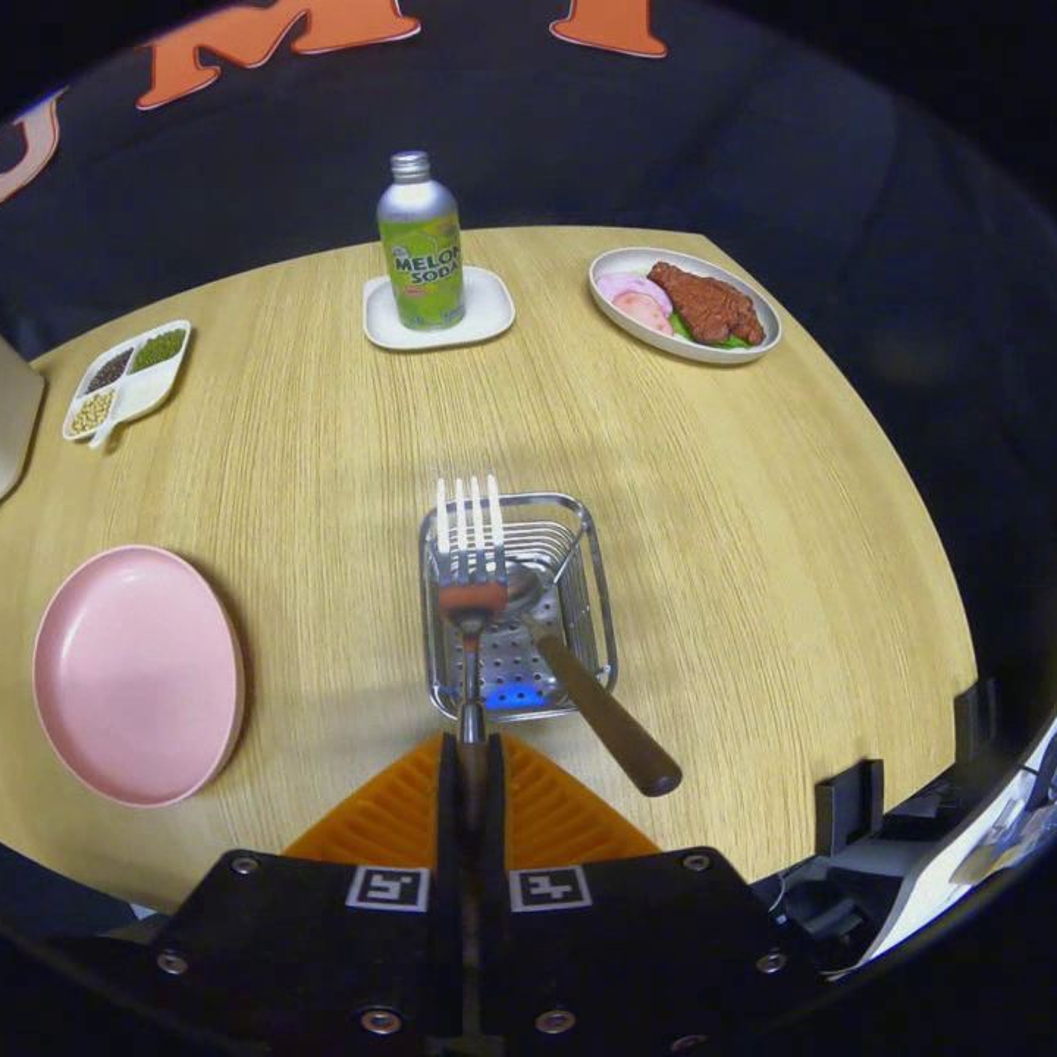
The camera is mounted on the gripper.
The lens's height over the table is 0.284 m.
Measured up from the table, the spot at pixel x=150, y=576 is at 0.017 m.
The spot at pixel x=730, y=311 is 0.032 m above the table.
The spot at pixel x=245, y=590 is 0.000 m above the table.
